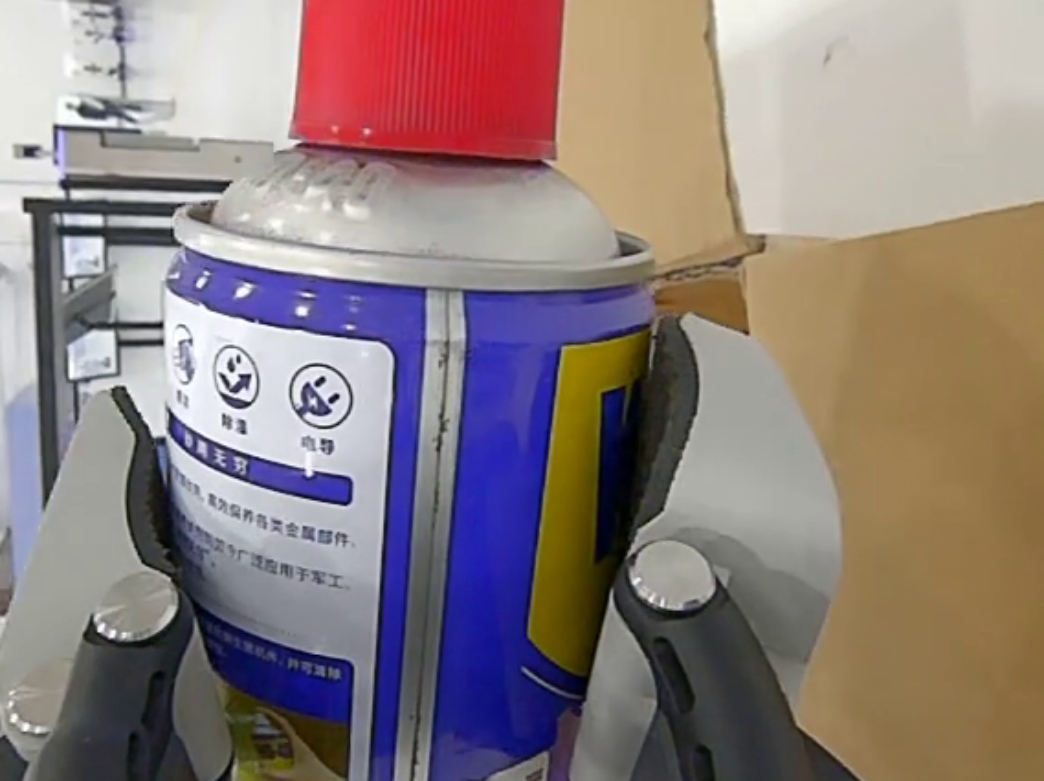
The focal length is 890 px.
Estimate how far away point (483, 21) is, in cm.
9.9
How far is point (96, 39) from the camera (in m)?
5.48
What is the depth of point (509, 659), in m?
0.10
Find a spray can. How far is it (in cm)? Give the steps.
Position in the image: (430, 567)
Edges: (167, 408), (636, 441)
Span in the image = √((636 − 167)² + (441 − 408)²) = 470 px
Real span ≈ 5.4 cm
Depth = focal length × real span ÷ span in the image = 890 × 5.4 ÷ 470 = 10.2 cm
